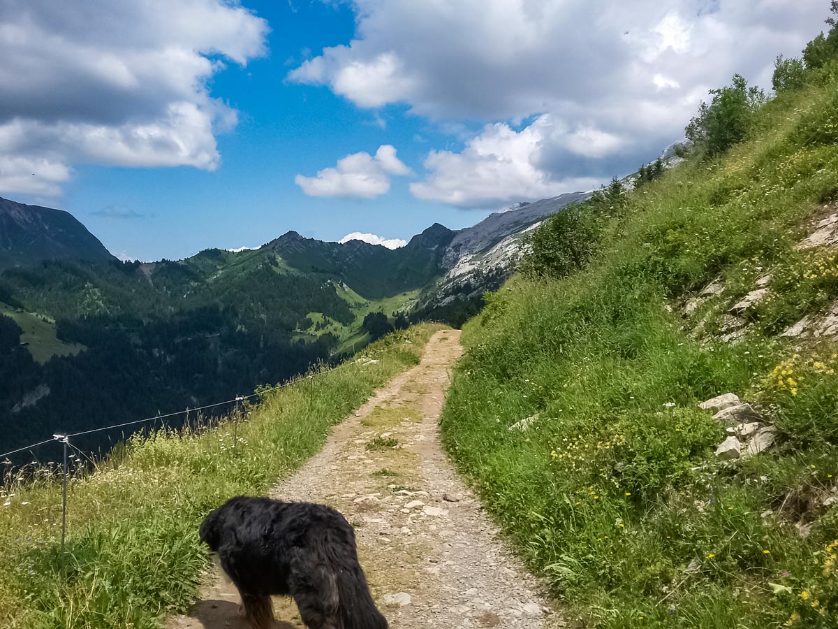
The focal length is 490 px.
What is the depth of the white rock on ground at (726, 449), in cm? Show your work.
Opposite edges: (714, 453), (741, 453)
Physical size ≈ 29.8 cm
Size in pixels = 741 − 714 = 27 px
Distance = focal length × physical size ÷ size in pixels = 490 × 29.8 ÷ 27 = 540.8 cm
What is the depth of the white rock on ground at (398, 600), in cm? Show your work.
Opposite edges: (383, 599), (411, 599)
Physical size ≈ 30.7 cm
Size in pixels = 411 − 383 = 28 px
Distance = focal length × physical size ÷ size in pixels = 490 × 30.7 ÷ 28 = 537.2 cm
